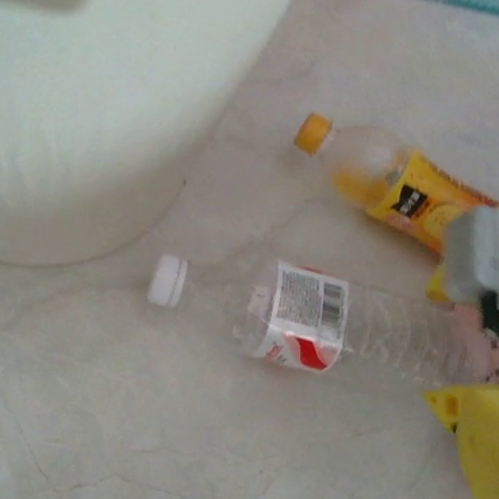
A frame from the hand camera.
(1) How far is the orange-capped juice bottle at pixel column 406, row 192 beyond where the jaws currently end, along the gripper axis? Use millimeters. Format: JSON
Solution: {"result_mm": 294}
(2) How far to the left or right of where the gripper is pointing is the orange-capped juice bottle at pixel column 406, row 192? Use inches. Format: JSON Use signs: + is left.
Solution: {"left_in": -5.6}
